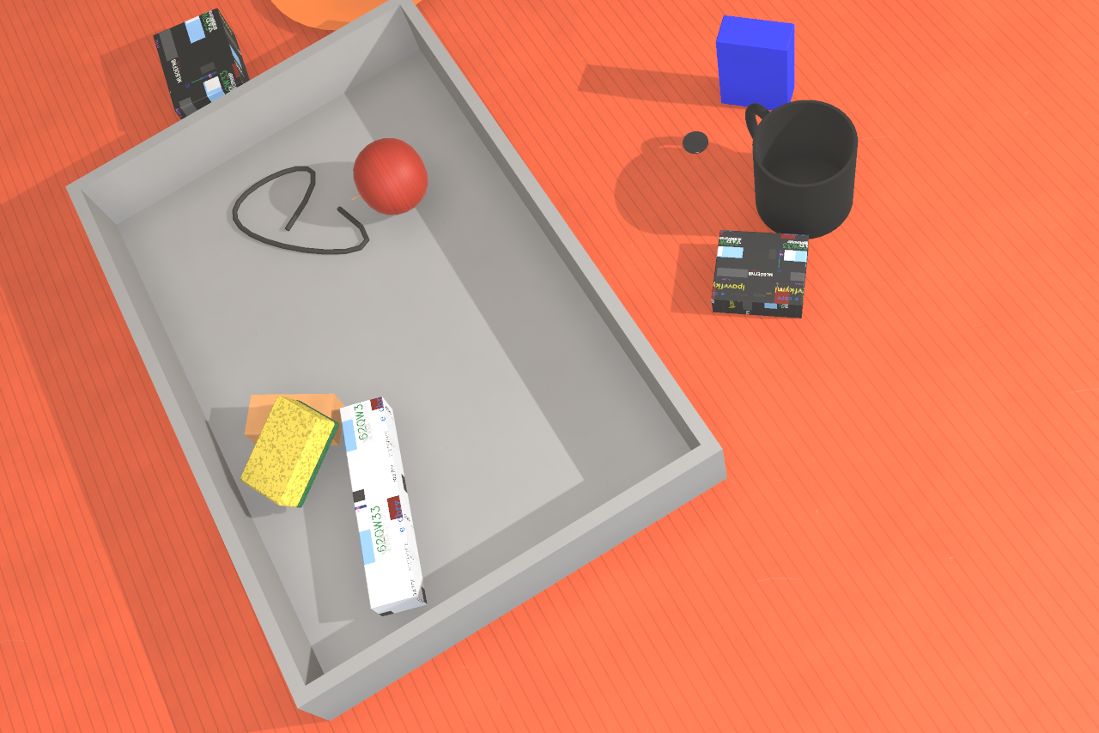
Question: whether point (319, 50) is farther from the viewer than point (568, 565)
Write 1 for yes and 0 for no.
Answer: 1

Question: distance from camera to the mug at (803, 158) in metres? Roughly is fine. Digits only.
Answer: 1.16

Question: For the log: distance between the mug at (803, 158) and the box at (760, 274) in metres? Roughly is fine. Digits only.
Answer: 0.15

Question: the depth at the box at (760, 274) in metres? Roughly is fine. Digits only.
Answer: 1.09

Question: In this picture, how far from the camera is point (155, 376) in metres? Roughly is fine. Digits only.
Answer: 1.11

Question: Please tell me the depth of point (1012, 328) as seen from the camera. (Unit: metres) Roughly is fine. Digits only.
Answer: 1.06

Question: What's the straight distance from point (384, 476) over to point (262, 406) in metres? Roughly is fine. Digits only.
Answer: 0.15

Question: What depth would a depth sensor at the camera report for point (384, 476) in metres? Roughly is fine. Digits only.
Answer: 1.07

